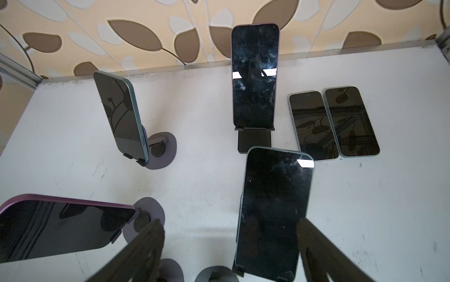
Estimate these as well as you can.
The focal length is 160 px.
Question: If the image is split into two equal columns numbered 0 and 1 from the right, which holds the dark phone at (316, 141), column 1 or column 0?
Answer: column 0

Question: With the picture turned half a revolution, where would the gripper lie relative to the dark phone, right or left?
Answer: right

